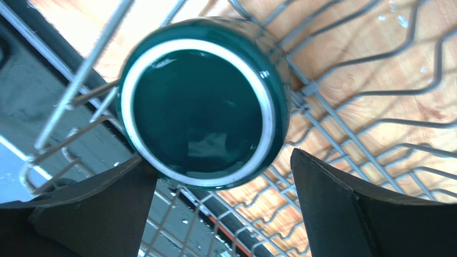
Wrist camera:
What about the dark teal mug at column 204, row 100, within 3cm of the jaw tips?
no

